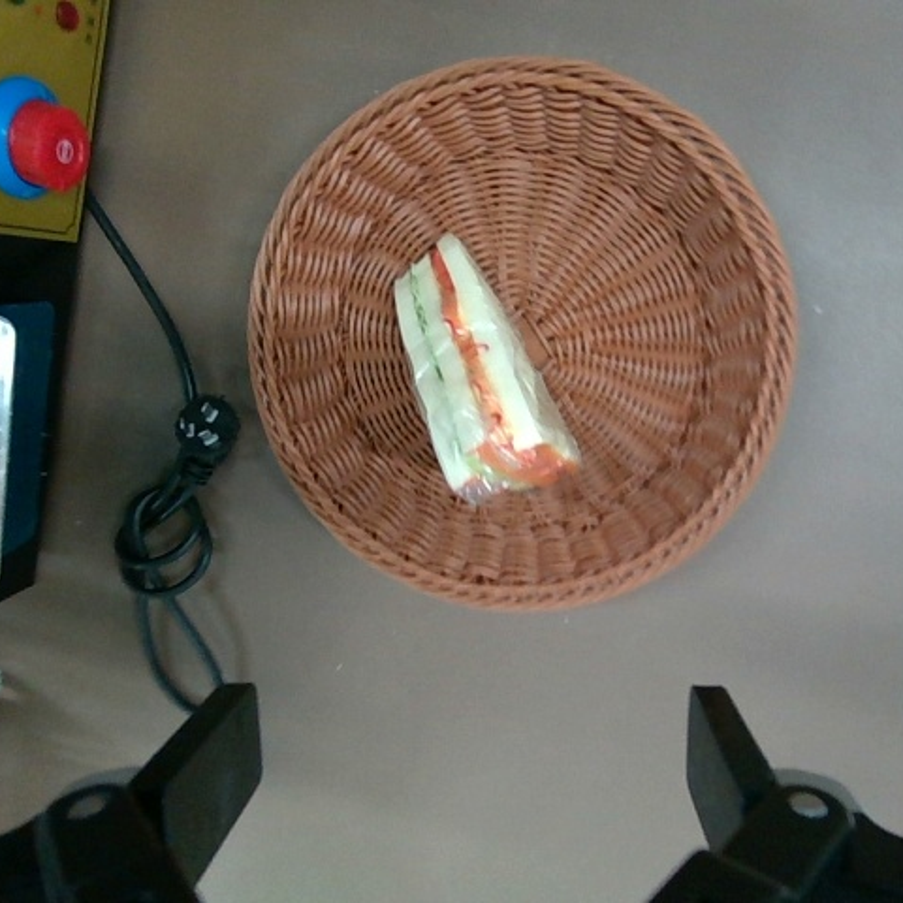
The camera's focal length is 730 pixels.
estimated width of the basket near (x=617, y=230) (cm) ... 28.8
